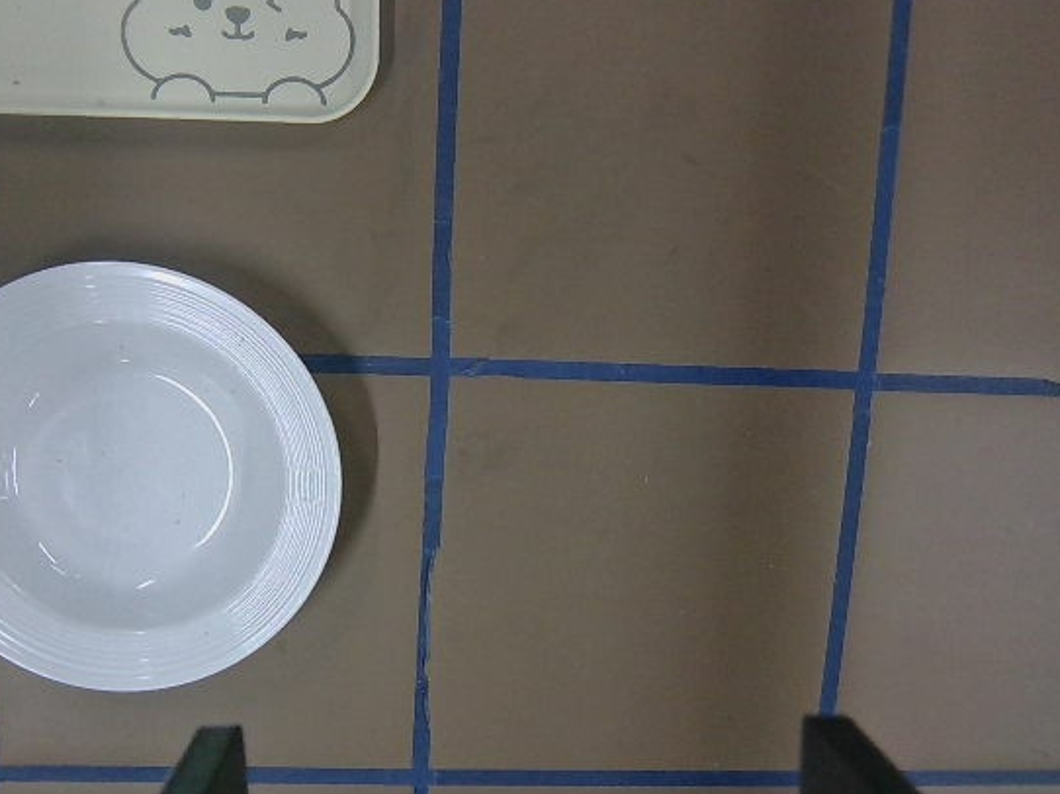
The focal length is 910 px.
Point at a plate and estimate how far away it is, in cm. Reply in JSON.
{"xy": [118, 466], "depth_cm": 48.6}
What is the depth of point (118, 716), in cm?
51.4
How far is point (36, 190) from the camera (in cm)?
46.8
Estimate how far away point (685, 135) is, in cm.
48.2
